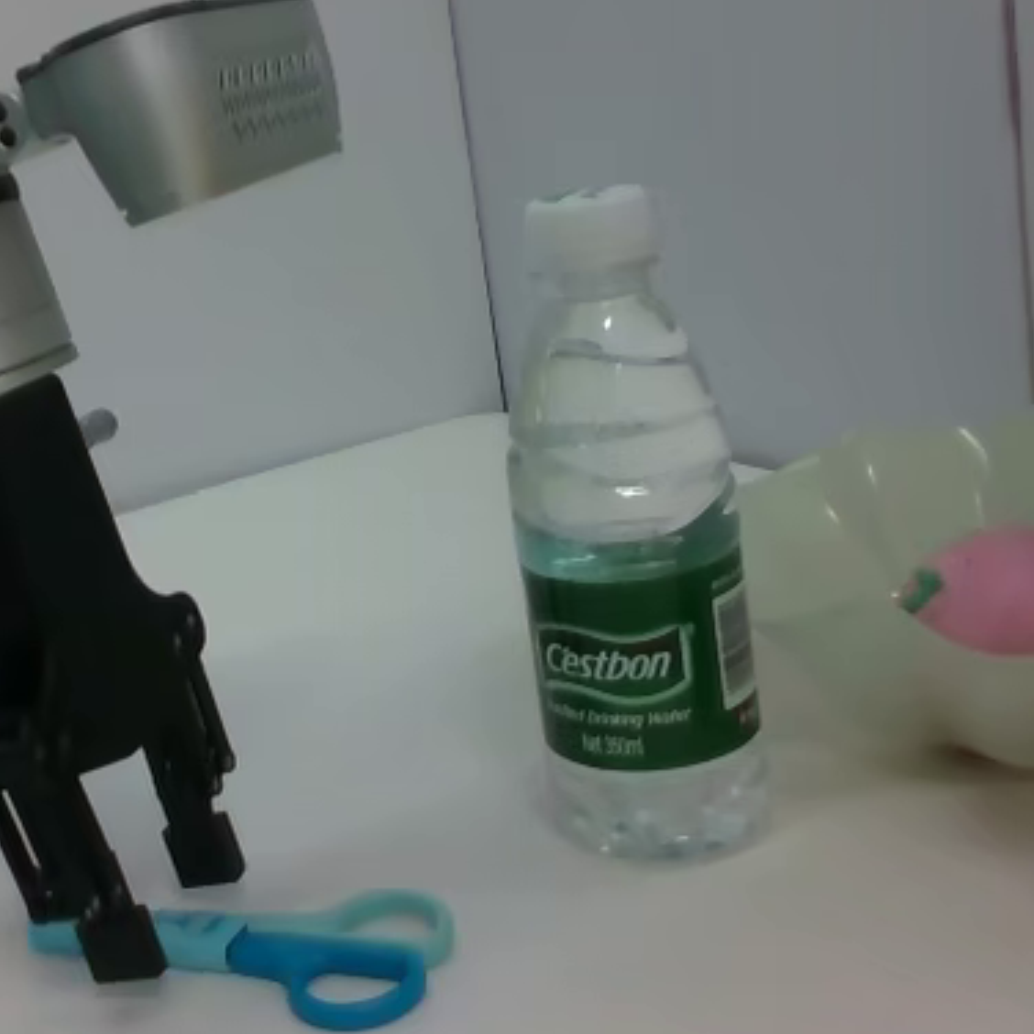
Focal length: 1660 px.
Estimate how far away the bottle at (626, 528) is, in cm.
44.2
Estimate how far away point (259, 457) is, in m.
0.939
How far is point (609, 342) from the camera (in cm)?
42.3
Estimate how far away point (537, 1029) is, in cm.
38.4
